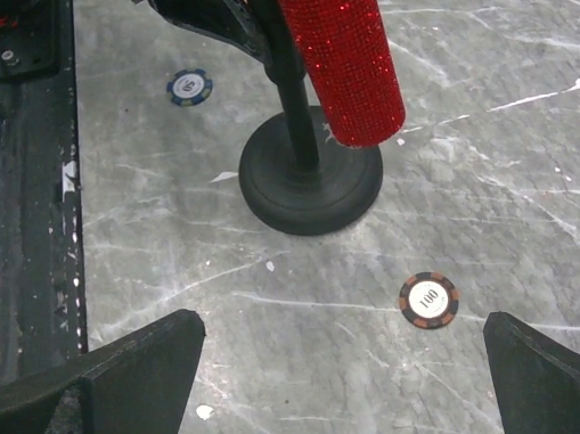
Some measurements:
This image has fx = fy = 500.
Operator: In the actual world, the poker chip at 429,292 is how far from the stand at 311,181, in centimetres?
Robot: 11.6
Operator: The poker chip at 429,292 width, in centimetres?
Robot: 4.0
